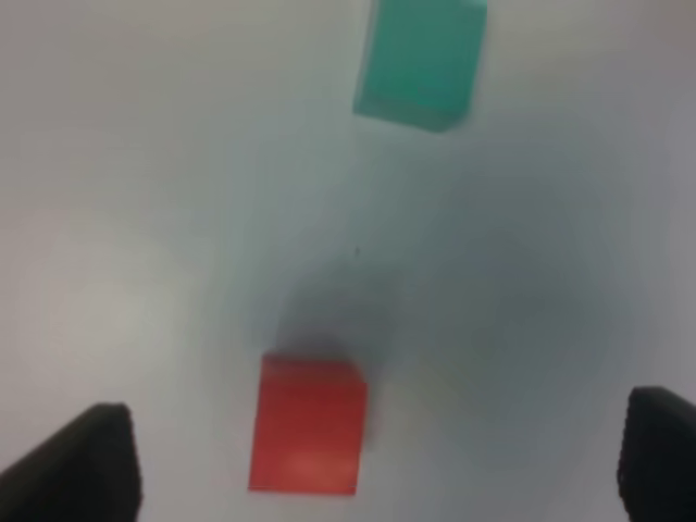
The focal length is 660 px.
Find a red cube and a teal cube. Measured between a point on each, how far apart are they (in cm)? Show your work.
Red cube: at (308, 423), depth ≈ 24.3 cm
Teal cube: at (422, 63), depth ≈ 24.6 cm
Gap across the image ≈ 13.9 cm
Depth gap = 24.6 - 24.3 = 0.3 cm
Straight-line distance = √(gap across the image² + depth gap²) = √(13.9² + 0.3²) = 13.9 cm
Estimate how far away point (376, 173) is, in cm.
28.9
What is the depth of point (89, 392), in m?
0.269
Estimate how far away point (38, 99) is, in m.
0.266
